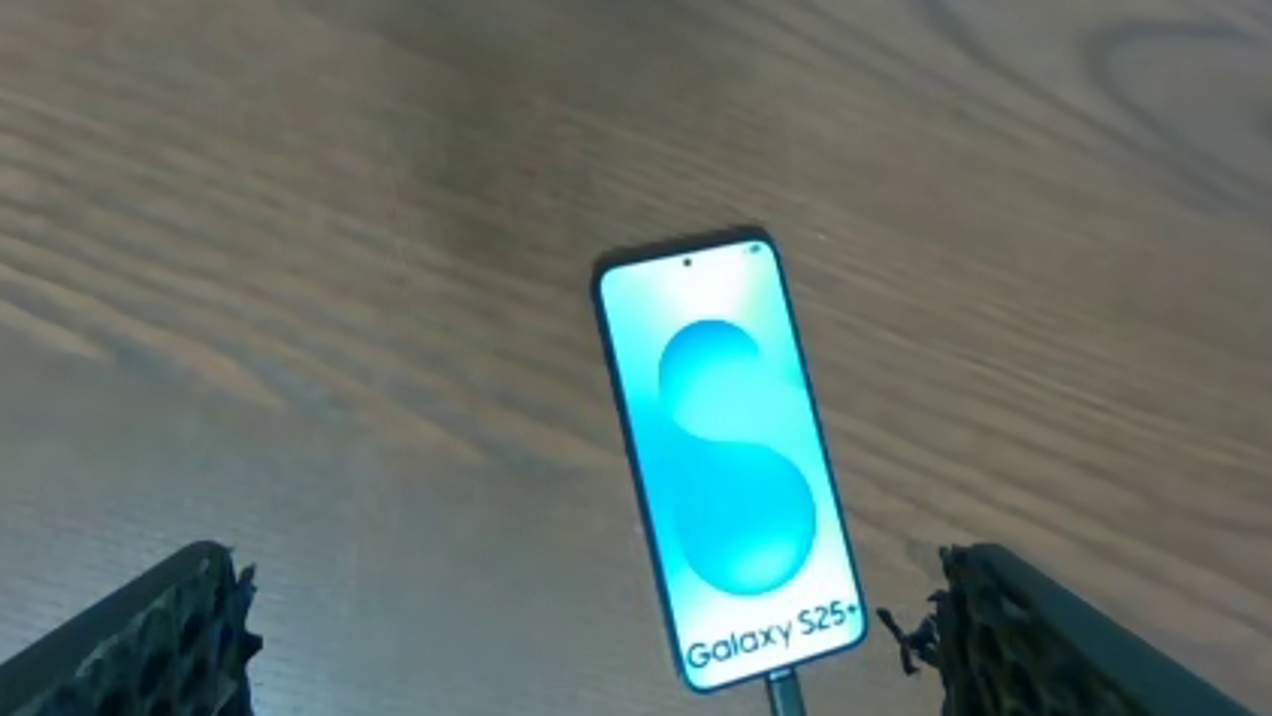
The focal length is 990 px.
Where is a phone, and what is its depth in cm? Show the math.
Position in the image: (762, 599)
Opposite edges: (681, 239), (777, 670)
Size in pixels = √((777 − 681)² + (670 − 239)²) = 442 px
True size ≈ 16.2 cm
Depth = focal length × true size / size in pixels = 990 × 16.2 / 442 = 36.3 cm
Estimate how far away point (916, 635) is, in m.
0.36
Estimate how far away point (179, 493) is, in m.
0.33
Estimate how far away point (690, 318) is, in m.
0.37
